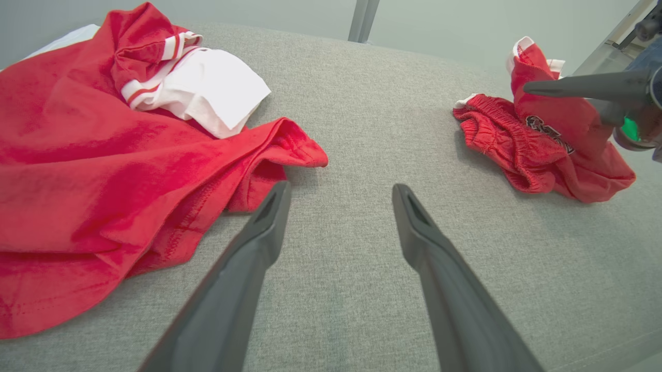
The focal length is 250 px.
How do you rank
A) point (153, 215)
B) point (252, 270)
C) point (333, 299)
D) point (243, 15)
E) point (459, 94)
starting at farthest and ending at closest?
1. point (243, 15)
2. point (459, 94)
3. point (333, 299)
4. point (153, 215)
5. point (252, 270)

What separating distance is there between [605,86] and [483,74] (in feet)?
0.900

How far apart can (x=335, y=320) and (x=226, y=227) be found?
9.5cm

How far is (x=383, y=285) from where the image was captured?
0.580 feet

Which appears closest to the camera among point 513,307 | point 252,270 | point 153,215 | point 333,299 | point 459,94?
point 252,270

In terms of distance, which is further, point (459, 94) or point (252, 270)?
point (459, 94)

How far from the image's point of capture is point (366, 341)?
0.159 metres

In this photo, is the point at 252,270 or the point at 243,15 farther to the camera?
the point at 243,15

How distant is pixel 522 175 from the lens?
0.795 ft

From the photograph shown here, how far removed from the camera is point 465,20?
0.692m

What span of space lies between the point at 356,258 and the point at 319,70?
234 mm

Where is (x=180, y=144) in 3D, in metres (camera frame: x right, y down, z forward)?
(-0.108, -0.025, 0.183)

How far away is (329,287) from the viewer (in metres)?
0.170

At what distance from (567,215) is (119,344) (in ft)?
1.241

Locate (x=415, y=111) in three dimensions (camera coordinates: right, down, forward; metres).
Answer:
(0.100, -0.078, 0.292)

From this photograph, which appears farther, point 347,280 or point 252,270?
point 347,280

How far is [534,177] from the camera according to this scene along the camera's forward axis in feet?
0.764

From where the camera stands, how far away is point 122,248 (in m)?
0.143

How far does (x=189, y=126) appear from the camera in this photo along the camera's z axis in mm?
194

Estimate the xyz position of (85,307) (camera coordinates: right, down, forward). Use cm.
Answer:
(-12.6, 6.6, 12.3)

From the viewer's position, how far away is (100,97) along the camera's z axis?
17.8 centimetres

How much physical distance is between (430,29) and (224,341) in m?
0.852

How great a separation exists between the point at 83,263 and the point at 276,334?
0.388 feet
